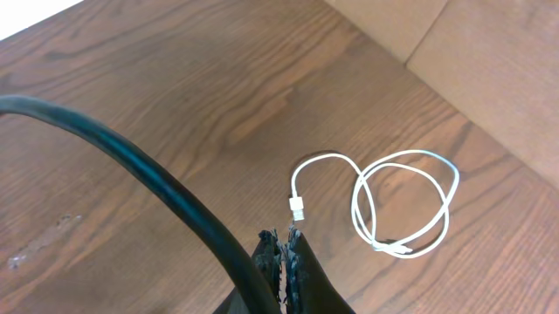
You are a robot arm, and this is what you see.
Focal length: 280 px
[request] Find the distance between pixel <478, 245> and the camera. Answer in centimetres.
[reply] 32.9 centimetres, roughly.
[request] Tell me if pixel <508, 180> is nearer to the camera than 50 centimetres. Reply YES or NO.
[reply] YES
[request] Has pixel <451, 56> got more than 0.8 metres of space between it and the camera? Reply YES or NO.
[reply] NO
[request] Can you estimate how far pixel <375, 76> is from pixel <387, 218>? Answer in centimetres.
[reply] Approximately 20.5 centimetres.
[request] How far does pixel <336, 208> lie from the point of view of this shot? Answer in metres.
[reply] That's 0.339 metres.
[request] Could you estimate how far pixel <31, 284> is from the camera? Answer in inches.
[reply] About 11.7 inches.
